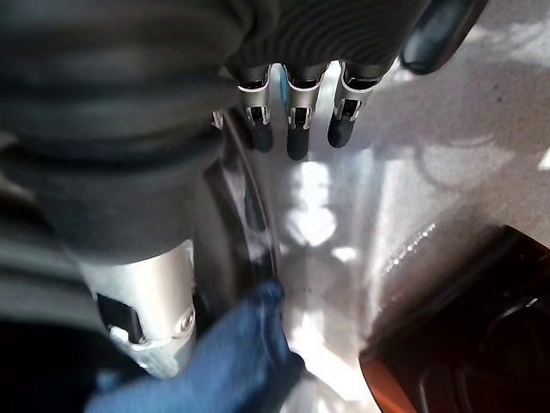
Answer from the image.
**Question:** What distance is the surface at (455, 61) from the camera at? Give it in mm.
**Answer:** Roughly 368mm

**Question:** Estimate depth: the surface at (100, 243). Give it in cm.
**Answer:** Roughly 6.2cm

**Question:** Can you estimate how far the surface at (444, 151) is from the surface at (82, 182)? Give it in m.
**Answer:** Roughly 0.483m

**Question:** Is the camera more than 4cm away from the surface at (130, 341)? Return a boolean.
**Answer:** True

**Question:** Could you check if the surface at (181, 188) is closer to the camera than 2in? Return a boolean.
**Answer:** False

